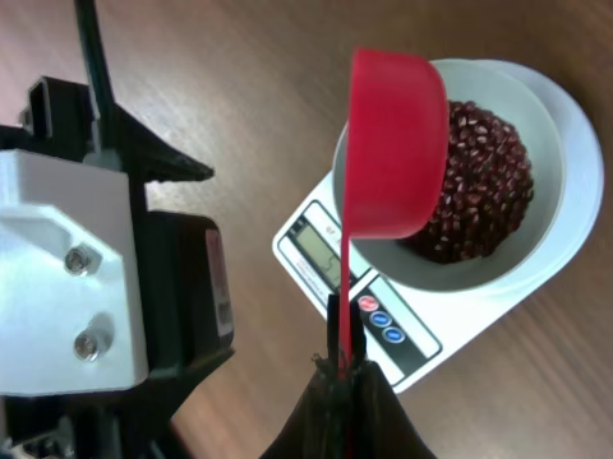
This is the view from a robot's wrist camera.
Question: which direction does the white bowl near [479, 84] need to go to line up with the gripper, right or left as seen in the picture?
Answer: Left.

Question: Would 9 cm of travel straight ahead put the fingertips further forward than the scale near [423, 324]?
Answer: No.

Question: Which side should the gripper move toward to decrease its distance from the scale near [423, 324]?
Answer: Right.

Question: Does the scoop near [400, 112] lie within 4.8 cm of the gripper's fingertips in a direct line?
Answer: No.

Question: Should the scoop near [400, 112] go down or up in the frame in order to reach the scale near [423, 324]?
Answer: Down.

